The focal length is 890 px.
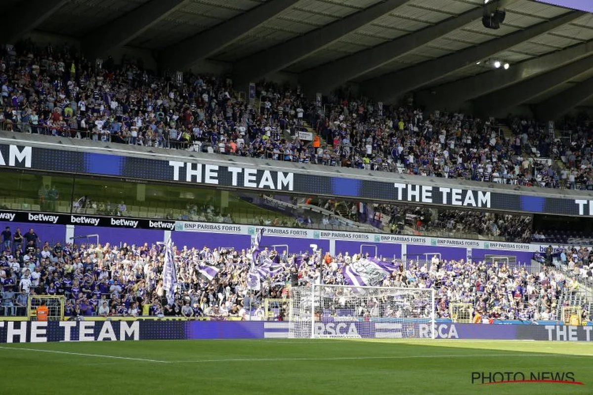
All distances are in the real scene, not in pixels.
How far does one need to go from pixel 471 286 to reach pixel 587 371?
2669 centimetres

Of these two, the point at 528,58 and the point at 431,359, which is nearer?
the point at 431,359

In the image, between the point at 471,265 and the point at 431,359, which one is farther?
the point at 471,265

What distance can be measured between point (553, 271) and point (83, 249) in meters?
24.9

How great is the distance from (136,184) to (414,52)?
17.1 meters

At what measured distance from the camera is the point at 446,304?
38.6 meters

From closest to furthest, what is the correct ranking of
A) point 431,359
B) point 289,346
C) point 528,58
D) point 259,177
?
point 431,359, point 289,346, point 259,177, point 528,58

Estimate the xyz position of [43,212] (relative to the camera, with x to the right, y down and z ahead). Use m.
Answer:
(-9.62, 0.55, 33.69)

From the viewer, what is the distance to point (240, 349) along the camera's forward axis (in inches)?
798

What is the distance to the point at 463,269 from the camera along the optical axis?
1662 inches

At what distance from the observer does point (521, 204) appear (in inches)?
1832

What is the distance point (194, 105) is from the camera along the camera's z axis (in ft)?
135

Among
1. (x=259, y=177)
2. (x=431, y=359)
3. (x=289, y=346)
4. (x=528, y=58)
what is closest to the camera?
(x=431, y=359)

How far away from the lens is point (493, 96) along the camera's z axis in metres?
52.9

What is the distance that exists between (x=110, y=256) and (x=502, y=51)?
22270 millimetres

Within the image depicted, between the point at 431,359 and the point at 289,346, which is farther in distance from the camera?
the point at 289,346

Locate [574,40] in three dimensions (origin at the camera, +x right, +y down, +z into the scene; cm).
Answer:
(1394, -788, 4431)

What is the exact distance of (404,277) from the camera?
39.8 meters

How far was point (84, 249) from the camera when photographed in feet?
107

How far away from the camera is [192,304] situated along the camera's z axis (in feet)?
105

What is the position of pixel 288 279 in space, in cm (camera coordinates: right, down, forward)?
(-33, 333, 3588)

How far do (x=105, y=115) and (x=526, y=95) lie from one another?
25111 millimetres

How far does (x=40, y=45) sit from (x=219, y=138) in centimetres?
934
